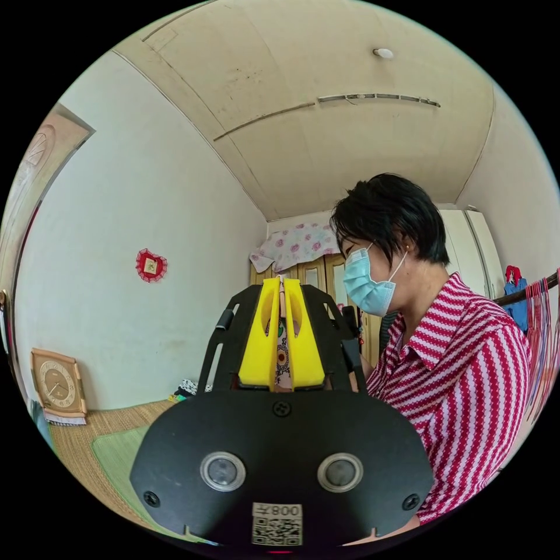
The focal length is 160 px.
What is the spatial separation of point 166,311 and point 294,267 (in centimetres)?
180.2

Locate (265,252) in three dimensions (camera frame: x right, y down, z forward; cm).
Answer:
(-28.0, -54.4, 269.8)

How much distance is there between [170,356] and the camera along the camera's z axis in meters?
1.28

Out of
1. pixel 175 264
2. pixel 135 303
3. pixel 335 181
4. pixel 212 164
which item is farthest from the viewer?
pixel 335 181

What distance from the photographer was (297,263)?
7.888ft

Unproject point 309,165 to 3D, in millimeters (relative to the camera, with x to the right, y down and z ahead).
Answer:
(414, -1790, 2059)

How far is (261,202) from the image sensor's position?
2.86 m

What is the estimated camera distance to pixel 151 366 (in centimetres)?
106.3

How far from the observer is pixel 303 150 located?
5.957 ft

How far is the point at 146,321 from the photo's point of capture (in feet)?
3.58

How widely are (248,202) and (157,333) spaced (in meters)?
2.49

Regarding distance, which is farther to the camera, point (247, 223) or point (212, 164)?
point (247, 223)

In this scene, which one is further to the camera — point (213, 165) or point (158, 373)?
point (213, 165)

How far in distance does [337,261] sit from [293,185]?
1482 millimetres

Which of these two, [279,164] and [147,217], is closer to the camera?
[147,217]

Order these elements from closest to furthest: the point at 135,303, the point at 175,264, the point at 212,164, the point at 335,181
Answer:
the point at 135,303 < the point at 175,264 < the point at 212,164 < the point at 335,181

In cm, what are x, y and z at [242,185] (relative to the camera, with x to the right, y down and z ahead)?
(-67.2, -172.7, 247.8)

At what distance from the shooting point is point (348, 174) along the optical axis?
6.959ft

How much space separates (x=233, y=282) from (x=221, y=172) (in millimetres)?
1678

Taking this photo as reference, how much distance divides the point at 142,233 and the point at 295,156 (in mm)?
2160

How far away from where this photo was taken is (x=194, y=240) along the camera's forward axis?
5.397 feet

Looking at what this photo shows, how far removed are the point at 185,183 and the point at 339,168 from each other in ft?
7.06

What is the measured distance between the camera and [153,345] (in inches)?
44.18
